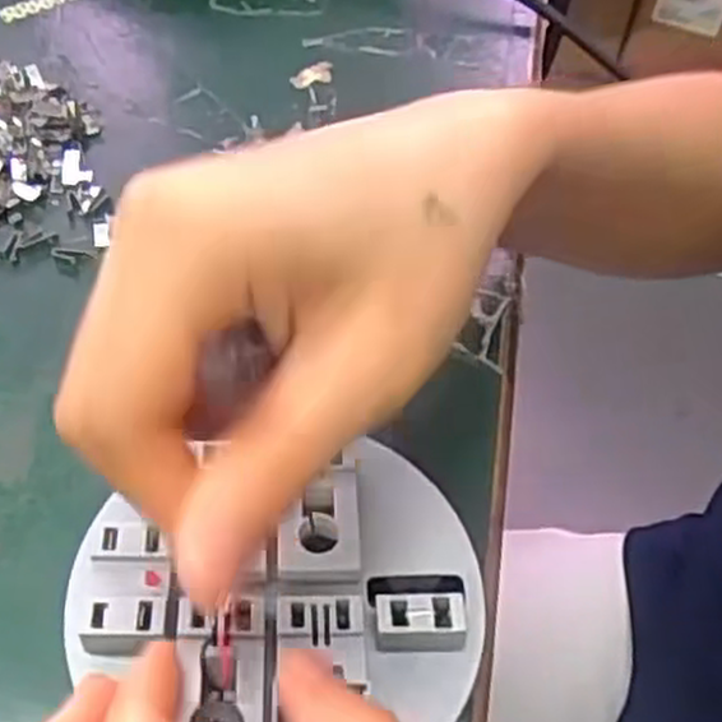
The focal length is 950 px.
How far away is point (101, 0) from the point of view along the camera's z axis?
0.433 meters

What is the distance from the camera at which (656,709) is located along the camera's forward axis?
0.358 metres

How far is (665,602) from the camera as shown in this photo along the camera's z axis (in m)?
0.390

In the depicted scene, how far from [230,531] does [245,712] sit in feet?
0.251

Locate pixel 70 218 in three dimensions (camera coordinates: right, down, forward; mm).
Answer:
(-108, -53, 341)

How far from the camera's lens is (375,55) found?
412 millimetres

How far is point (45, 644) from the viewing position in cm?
24.9

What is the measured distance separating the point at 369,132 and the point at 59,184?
0.185 meters

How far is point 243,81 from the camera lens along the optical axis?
39.1cm

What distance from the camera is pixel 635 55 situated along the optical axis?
5.076 ft

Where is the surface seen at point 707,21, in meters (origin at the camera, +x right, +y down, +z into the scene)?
(0.525, -0.523, 1.470)

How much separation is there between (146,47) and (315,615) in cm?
27.8

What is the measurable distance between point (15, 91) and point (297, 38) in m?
0.125

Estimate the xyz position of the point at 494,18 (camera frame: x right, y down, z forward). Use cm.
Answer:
(6.1, -16.0, 43.7)

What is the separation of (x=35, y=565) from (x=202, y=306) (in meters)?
0.126

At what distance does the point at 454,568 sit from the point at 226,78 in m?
0.238

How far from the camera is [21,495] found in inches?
10.79

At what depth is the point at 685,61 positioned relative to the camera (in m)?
1.530
